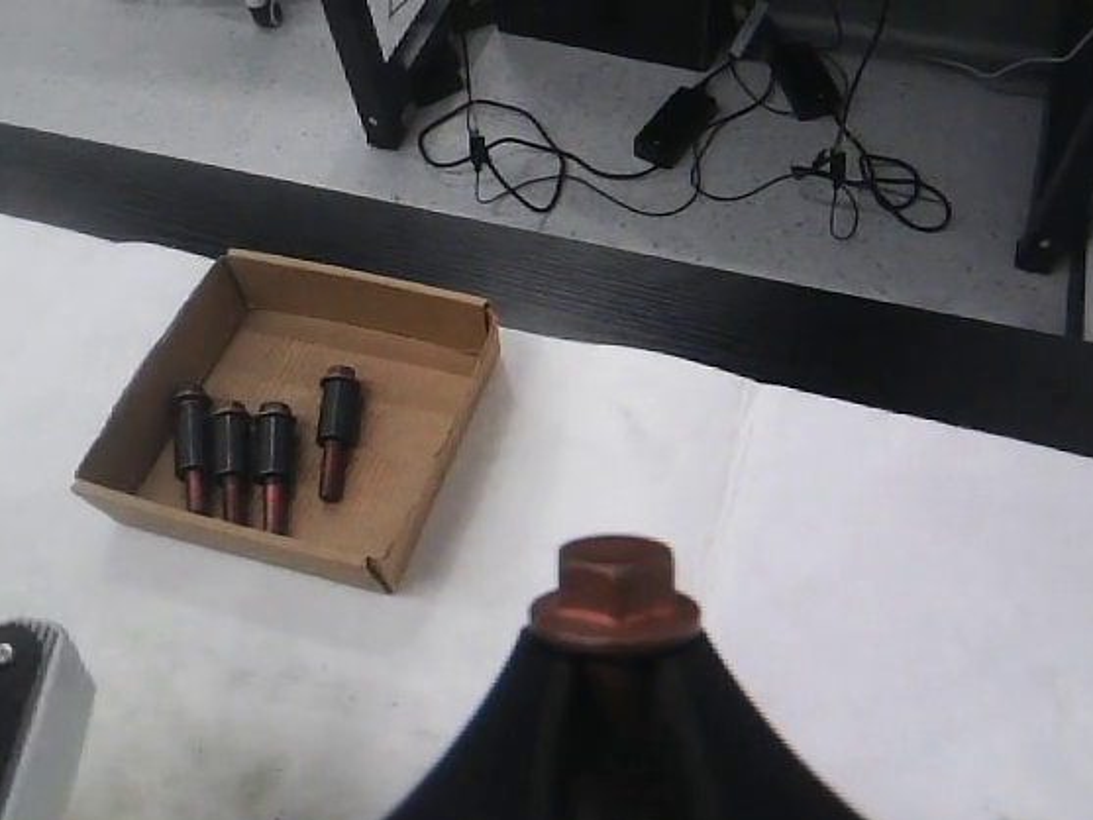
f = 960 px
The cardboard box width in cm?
Probably around 16.7 centimeters.
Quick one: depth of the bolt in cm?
It's 10.7 centimeters away.
